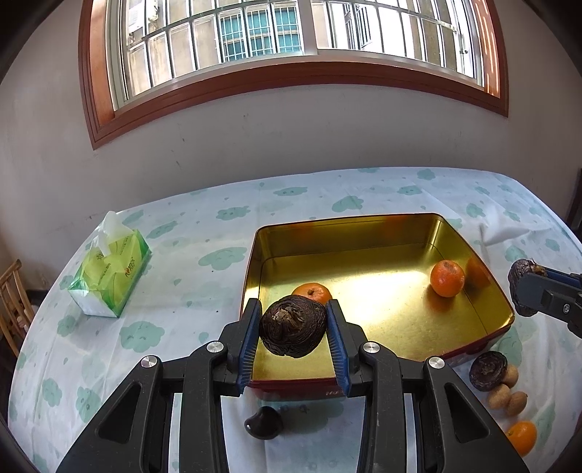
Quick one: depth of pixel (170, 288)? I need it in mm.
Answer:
259
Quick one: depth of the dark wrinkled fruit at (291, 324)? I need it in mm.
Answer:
103
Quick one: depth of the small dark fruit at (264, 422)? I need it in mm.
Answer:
118
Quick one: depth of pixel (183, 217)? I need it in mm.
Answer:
410
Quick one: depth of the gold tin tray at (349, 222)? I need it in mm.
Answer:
254
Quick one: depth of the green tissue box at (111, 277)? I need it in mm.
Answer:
218
